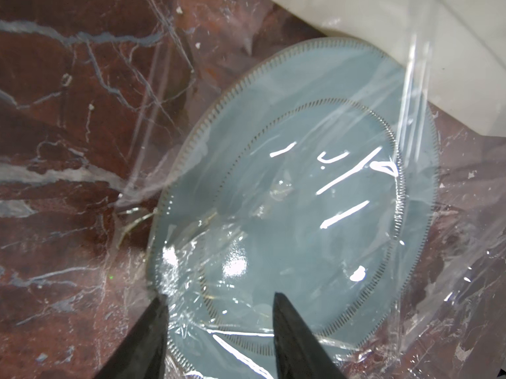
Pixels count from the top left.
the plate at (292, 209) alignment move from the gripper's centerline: right by 4.4 cm, up by 1.2 cm
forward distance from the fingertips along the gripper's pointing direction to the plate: 5.2 cm
